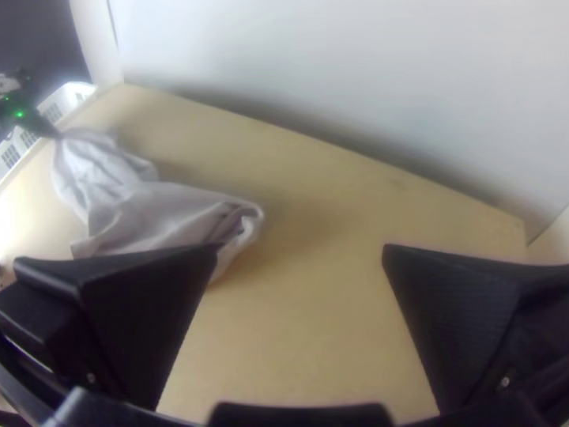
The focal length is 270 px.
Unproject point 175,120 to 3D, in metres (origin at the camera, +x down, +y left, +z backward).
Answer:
(-0.210, 0.260, -0.574)

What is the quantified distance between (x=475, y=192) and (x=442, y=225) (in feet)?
1.185

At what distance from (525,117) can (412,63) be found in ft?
0.998

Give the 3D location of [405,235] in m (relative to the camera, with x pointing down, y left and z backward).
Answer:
(0.039, -0.193, -0.409)

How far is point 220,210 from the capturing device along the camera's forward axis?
14.02 inches

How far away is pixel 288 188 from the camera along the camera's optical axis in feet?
1.516

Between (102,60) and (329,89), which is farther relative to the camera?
(102,60)

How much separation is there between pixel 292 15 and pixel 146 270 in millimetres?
670

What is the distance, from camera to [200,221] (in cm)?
33.7

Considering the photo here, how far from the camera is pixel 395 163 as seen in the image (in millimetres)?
719

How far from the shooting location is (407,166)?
2.315 ft

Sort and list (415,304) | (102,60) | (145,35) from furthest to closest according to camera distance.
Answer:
(102,60), (145,35), (415,304)

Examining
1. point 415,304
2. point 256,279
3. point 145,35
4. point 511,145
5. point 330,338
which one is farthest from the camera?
point 145,35

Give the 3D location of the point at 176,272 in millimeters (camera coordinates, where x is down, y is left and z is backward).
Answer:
(19, 34, -79)

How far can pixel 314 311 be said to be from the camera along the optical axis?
0.346 metres

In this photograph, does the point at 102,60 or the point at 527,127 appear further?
the point at 102,60

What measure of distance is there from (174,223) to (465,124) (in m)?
0.641

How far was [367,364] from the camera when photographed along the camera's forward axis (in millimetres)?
301

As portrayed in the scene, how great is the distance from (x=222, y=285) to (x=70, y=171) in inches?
16.23

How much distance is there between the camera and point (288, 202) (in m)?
0.447

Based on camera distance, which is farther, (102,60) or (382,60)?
(102,60)

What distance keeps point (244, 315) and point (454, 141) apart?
61.4 centimetres

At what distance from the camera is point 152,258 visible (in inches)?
2.84
